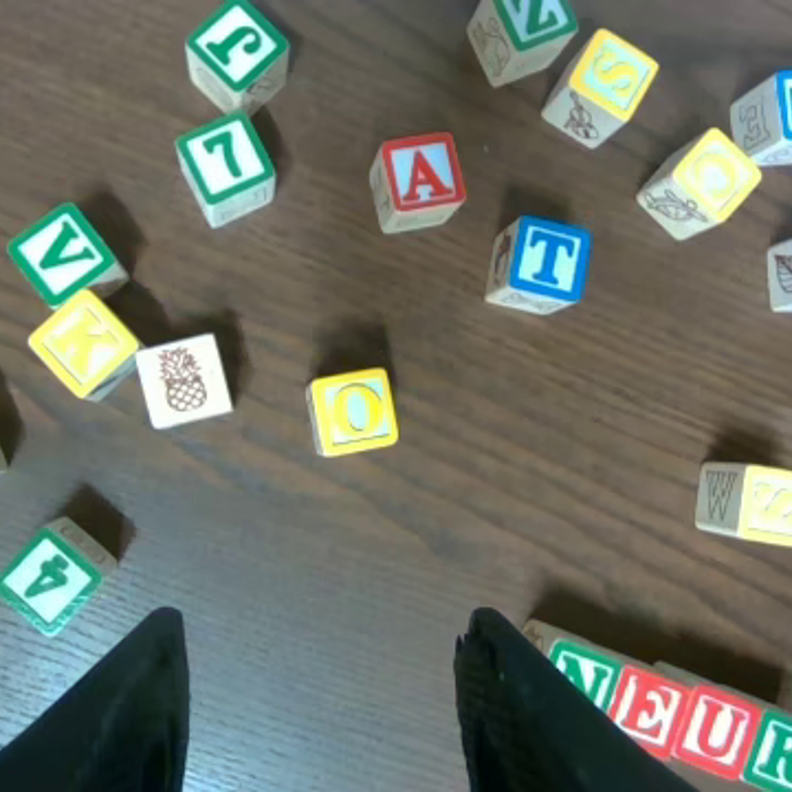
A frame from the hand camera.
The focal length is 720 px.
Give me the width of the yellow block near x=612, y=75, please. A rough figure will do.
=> 0.03 m
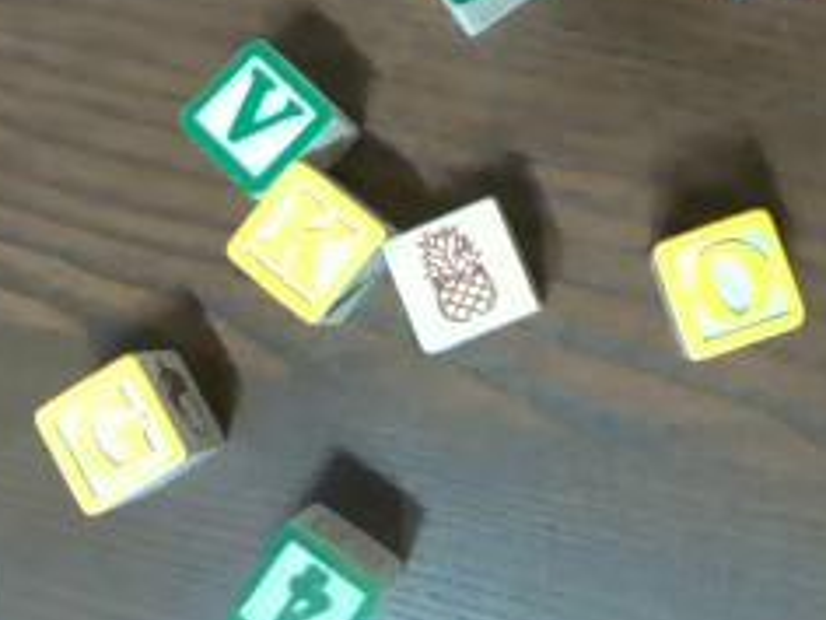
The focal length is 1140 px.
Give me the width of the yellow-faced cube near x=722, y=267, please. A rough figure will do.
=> 0.03 m
